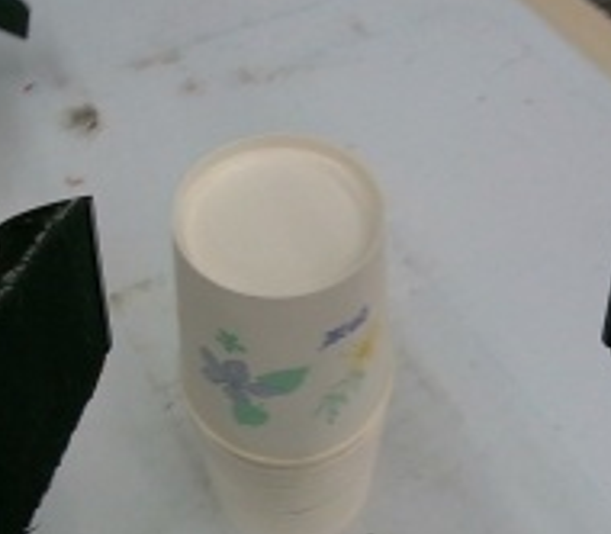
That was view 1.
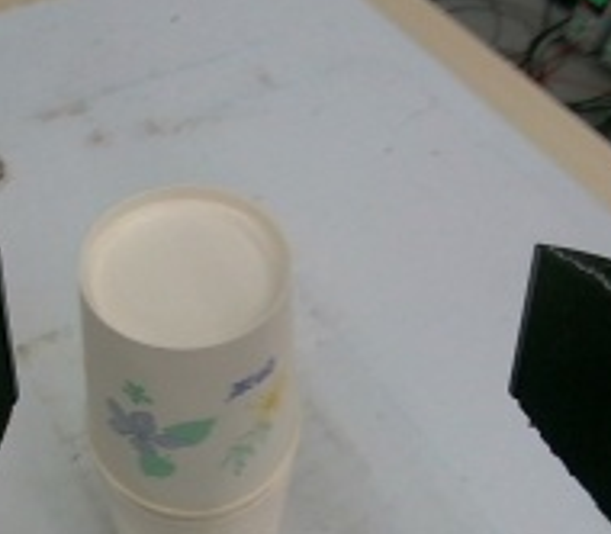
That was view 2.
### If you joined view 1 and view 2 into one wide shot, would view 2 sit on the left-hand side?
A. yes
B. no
B

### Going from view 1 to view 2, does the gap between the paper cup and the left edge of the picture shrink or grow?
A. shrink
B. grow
A

